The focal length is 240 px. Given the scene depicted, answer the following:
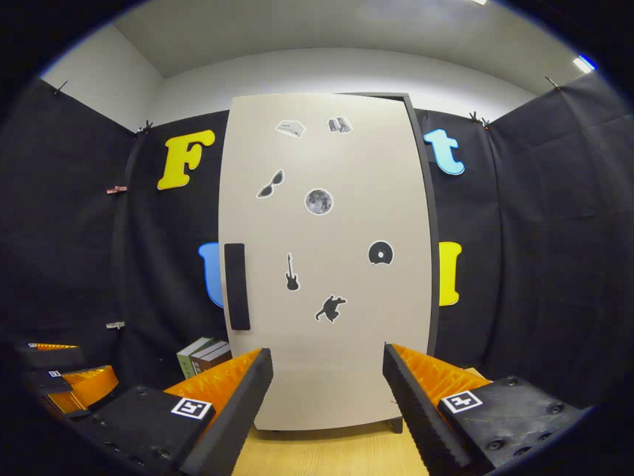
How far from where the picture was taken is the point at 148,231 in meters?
0.650

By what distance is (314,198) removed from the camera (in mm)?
357

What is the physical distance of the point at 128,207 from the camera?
25.07 inches

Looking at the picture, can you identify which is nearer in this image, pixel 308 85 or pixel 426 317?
pixel 426 317

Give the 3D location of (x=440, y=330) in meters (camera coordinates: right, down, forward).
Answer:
(0.595, 0.501, 0.943)

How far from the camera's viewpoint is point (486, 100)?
1.107 m

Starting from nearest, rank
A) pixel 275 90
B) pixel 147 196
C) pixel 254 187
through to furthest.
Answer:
pixel 254 187, pixel 147 196, pixel 275 90

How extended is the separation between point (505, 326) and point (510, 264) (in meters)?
0.375

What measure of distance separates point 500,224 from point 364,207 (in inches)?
42.06

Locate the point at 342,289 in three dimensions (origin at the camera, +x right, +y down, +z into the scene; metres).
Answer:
(0.038, 0.087, 0.345)

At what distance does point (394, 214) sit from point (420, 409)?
0.351 m

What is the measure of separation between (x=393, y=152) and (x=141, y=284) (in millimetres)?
847

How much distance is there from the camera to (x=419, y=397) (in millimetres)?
74

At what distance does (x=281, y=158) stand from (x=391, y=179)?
0.194 meters

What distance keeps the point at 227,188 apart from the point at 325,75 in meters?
1.060

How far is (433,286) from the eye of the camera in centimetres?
37.9

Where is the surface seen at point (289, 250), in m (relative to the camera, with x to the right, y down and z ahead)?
(-0.040, 0.020, 0.340)

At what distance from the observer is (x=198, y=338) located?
642 millimetres

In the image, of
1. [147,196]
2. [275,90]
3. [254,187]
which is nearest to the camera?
[254,187]

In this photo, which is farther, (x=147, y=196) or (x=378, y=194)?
(x=147, y=196)

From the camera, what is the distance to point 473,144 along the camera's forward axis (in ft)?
3.269

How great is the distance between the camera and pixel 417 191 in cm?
39.9

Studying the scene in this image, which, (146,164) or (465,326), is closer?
(146,164)
